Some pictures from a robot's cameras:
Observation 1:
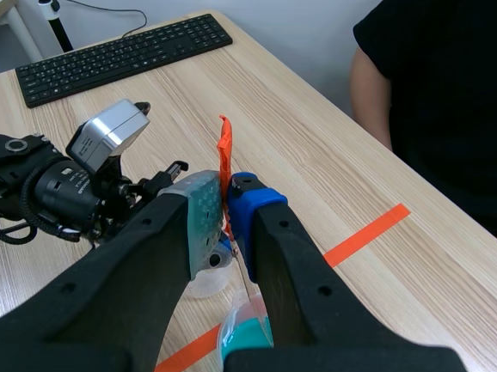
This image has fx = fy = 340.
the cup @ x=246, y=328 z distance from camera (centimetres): 35
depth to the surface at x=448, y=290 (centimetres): 41
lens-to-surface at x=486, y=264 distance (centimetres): 43
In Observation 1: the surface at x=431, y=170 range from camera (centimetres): 62
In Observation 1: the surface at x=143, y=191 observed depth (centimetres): 27
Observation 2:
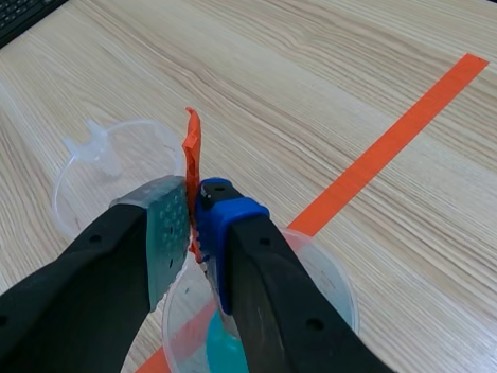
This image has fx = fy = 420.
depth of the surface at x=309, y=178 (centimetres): 33
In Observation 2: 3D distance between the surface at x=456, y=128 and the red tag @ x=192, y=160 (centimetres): 27
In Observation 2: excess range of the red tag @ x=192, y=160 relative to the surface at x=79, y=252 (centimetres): 4
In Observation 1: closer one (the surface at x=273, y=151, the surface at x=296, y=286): surface at x=296, y=286
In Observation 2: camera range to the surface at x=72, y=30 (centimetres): 54
